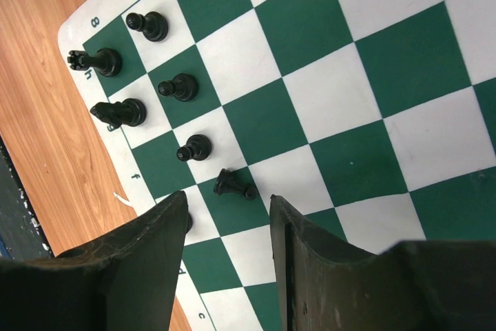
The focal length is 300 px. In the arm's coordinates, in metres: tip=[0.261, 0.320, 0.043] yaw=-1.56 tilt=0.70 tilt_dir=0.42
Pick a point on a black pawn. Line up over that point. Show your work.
Black pawn: pixel (226, 185)
Spot straight below the gripper: (240, 186)
Error right in the picture ≈ -0.007 m
Error up in the picture ≈ 0.001 m
Picture right, in the arm's axes = (cos(yaw), sin(yaw)) = (cos(-1.56), sin(-1.56)) = (0.011, -1.000)
Picture up, in the arm's axes = (-sin(yaw), cos(yaw)) = (1.000, 0.011)
Move = error right × picture right + error up × picture up = -0.007 × (0.011, -1.000) + 0.001 × (1.000, 0.011) = (0.001, 0.007) m
New position = tip + move = (0.261, 0.320) + (0.001, 0.007) = (0.262, 0.327) m
Length of the move = √(0.001² + 0.007²) = 0.007 m
Lined up to begin with (within 0.02 m)? 0.007 < 0.02, so yes
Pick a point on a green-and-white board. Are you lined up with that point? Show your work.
Green-and-white board: pixel (360, 108)
Spot straight below the gripper: (240, 186)
Error right in the picture ≈ 0.060 m
Error up in the picture ≈ 0.044 m
Picture right, in the arm's axes = (cos(yaw), sin(yaw)) = (cos(-1.56), sin(-1.56)) = (0.011, -1.000)
Picture up, in the arm's axes = (-sin(yaw), cos(yaw)) = (1.000, 0.011)
Move = error right × picture right + error up × picture up = 0.060 × (0.011, -1.000) + 0.044 × (1.000, 0.011) = (0.045, -0.060) m
New position = tip + move = (0.261, 0.320) + (0.045, -0.060) = (0.306, 0.260) m
Length of the move = √(0.045² + (-0.060)²) = 0.075 m
Lined up (within 0.02 m)? 0.075 ≥ 0.02, so no
